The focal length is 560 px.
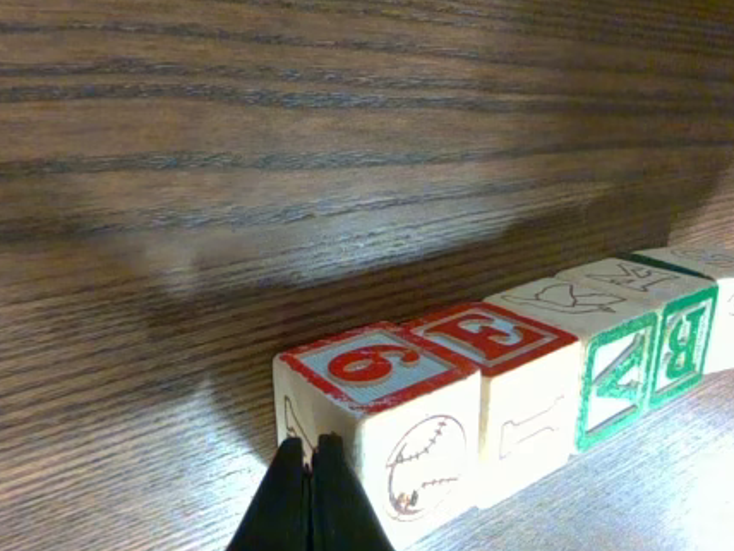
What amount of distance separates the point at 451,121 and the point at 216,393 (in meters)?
0.078

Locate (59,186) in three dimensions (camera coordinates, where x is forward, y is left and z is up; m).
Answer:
(0.081, 0.047, 0.014)

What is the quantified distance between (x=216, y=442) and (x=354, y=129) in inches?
2.68

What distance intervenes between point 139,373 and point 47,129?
0.143 feet

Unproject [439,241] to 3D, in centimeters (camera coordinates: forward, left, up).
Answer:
(13.4, -1.7, 0.8)

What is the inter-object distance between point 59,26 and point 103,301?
4.3 centimetres

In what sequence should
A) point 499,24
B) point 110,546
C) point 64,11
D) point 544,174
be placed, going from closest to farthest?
point 64,11, point 110,546, point 499,24, point 544,174

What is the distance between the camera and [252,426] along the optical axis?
0.372 ft

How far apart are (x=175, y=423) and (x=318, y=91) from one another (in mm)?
68

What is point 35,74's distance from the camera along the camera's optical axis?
76 mm

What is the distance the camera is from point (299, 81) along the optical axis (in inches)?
4.00

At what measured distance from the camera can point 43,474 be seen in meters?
0.089

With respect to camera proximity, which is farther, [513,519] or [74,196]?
[513,519]

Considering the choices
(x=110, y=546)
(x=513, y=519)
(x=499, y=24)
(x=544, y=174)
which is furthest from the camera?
(x=513, y=519)

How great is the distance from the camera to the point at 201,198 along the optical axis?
0.313 feet

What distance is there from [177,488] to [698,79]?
0.646ft

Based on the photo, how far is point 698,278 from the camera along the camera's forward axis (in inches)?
6.38

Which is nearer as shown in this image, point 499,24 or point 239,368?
point 239,368

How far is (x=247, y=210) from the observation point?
101mm

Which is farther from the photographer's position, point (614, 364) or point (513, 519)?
point (513, 519)

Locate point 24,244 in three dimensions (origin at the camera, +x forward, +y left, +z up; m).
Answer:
(0.080, 0.052, 0.005)

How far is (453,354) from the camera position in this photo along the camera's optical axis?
0.371ft

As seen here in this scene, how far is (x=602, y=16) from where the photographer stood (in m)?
0.151
